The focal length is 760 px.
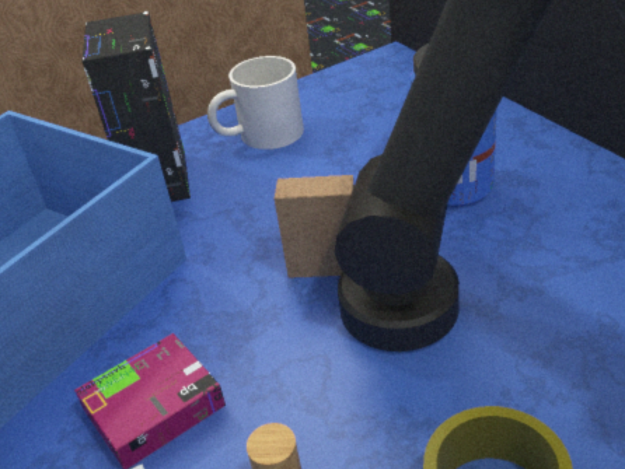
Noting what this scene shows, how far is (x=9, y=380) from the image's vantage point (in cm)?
60.5

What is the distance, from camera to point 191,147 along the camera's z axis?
0.910 meters

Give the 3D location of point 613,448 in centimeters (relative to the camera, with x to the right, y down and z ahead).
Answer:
(21.1, 15.0, 53.1)

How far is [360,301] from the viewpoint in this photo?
0.624 meters

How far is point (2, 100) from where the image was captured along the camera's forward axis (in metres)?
1.117

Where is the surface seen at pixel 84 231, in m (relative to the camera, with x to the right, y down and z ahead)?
(-0.184, -0.002, 0.627)

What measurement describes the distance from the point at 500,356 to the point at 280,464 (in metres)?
0.212

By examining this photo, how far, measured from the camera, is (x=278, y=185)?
0.666m

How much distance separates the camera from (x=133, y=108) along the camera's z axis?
752 millimetres

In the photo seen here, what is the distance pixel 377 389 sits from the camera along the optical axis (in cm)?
59.6

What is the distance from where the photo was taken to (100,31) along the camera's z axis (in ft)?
2.505

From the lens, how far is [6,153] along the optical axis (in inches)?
30.56

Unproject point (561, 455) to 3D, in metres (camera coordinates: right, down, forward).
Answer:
(0.156, 0.139, 0.477)

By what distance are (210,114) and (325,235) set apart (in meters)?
0.261
